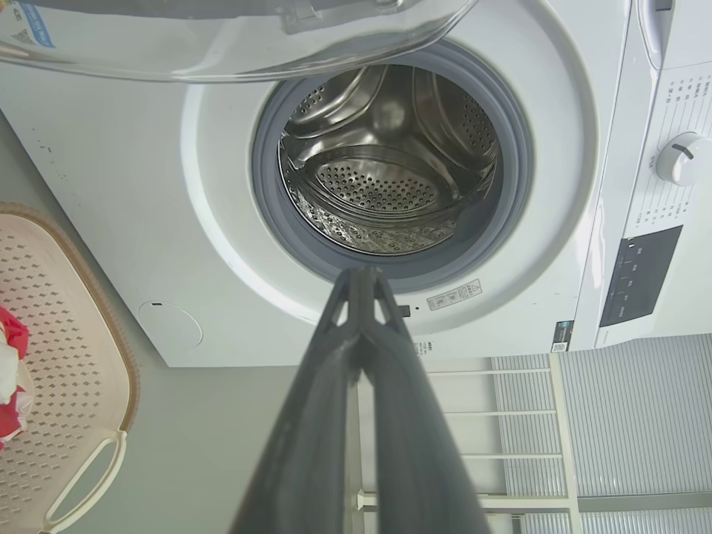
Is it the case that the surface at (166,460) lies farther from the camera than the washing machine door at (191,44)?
yes
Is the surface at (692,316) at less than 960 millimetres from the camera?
yes
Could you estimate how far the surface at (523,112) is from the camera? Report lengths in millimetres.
382
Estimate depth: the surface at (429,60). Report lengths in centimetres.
36.4
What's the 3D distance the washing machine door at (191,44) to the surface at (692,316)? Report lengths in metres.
0.826
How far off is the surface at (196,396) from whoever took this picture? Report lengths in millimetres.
815
